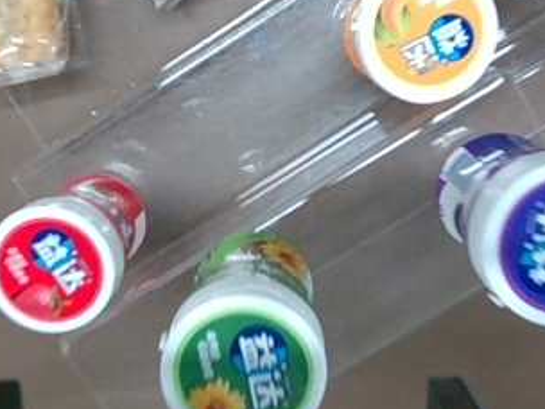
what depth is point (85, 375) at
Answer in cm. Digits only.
32.4

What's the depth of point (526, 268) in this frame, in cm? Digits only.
22.1

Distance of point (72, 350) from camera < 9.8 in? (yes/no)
No.

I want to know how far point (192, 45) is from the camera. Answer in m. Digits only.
0.433

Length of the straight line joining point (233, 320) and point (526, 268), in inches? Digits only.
3.7

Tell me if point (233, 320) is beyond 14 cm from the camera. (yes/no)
Yes.

